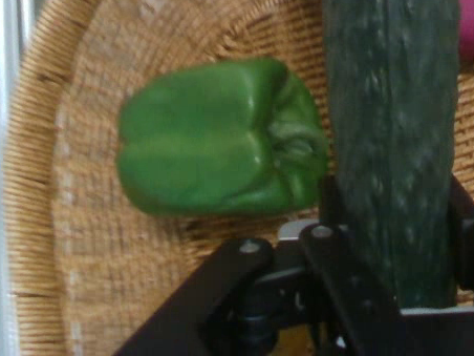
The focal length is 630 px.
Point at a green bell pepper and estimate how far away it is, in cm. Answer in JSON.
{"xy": [223, 138], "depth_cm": 24.2}
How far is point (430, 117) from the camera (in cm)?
14.3
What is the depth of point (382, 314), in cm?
10.2
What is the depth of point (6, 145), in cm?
27.6
